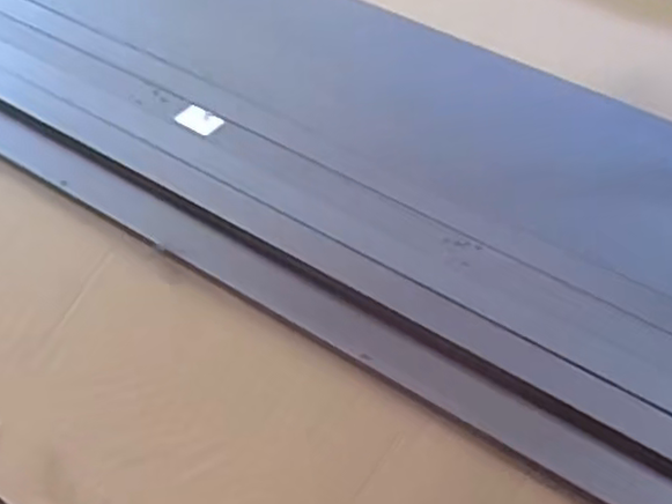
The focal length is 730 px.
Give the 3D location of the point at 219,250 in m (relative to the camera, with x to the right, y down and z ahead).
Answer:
(-0.138, 0.005, 0.936)

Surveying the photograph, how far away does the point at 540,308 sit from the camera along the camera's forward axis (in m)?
0.876

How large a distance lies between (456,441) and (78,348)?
1.623 ft

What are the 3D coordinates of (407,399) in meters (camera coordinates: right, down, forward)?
(0.083, 0.168, 0.800)

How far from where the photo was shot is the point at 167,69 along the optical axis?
117.8 cm

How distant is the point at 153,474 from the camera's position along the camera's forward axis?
0.851 meters

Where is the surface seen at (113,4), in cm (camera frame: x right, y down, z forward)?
(-35.1, -38.9, 131.9)

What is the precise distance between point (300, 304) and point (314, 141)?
0.878ft

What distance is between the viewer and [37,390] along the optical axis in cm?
94.1

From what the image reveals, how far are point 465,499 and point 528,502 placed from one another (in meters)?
0.067

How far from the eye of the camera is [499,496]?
0.726 meters

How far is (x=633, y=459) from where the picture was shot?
0.701 metres

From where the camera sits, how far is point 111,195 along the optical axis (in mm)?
1025

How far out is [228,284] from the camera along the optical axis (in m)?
0.914

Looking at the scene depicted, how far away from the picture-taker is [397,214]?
0.944 meters
